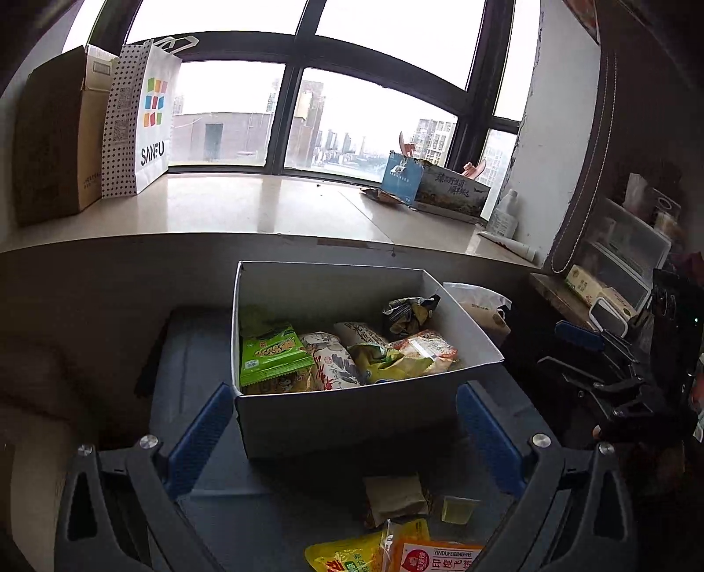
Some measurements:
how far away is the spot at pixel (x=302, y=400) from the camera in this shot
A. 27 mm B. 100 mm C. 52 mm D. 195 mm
D.
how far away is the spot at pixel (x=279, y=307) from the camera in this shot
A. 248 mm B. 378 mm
B.
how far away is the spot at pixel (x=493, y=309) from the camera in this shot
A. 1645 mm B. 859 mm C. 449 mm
C.
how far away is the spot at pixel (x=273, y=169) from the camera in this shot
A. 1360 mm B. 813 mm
B.
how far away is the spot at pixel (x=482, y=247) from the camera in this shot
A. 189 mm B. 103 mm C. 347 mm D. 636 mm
D.
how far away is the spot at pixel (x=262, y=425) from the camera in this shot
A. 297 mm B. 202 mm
B.
